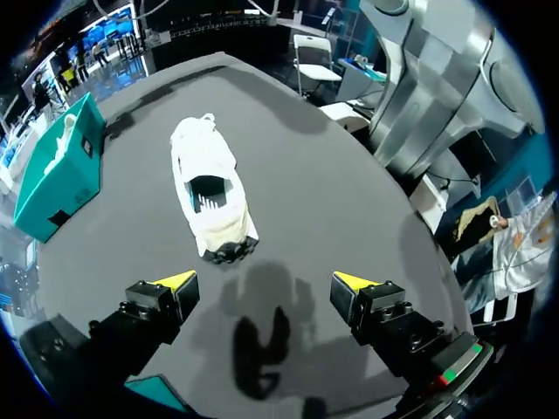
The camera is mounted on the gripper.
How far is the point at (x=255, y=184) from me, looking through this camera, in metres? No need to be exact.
The depth is 0.33 metres.
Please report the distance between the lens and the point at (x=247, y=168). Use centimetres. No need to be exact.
Around 34 centimetres.
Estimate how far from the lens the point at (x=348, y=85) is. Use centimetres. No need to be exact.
93 centimetres.
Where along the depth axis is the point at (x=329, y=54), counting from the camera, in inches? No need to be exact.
Looks like 54 inches.
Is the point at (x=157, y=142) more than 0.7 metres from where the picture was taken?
No
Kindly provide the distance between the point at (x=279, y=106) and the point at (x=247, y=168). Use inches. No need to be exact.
Roughly 9 inches.
